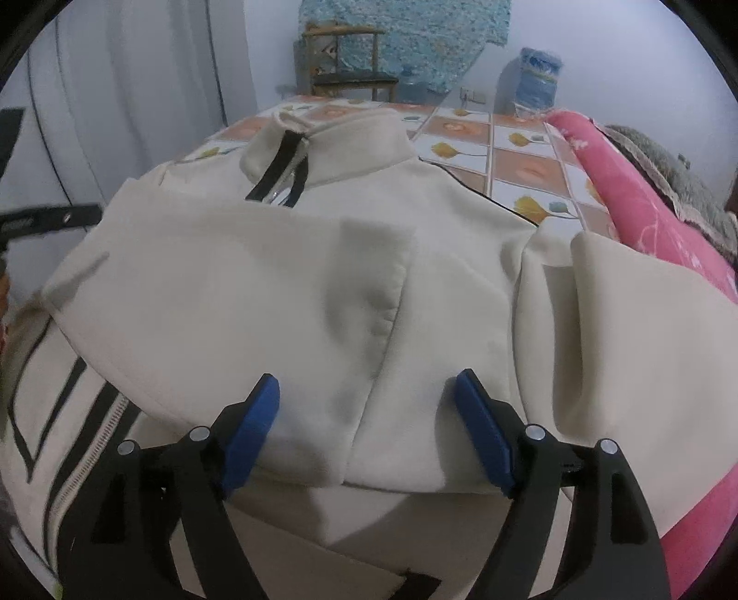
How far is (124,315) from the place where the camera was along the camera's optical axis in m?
0.135

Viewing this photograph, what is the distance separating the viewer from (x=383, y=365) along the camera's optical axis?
0.118 meters

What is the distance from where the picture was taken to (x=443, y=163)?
0.894 ft

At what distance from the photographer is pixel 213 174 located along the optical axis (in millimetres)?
242

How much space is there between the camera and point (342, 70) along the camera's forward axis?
4.566 feet

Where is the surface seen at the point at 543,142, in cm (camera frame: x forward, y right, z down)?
(30.8, 26.4, -23.8)

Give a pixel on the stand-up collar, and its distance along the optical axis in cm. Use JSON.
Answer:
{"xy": [332, 147], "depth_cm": 20.4}

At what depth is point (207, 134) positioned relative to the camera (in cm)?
128.5

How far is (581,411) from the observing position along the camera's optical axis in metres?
0.093

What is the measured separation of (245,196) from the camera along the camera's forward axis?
21.3cm

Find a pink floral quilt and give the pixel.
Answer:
[646,207]

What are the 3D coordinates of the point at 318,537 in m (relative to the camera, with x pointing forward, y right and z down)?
(0.081, -0.018, 0.090)

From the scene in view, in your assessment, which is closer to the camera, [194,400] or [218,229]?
[194,400]

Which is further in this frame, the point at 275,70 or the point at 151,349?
the point at 275,70

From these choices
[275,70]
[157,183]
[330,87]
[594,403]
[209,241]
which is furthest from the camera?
[275,70]

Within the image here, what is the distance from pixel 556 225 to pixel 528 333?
139mm

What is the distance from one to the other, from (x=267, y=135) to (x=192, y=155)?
201 millimetres

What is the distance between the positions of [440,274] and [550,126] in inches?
18.65

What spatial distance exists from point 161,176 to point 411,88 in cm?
174.9
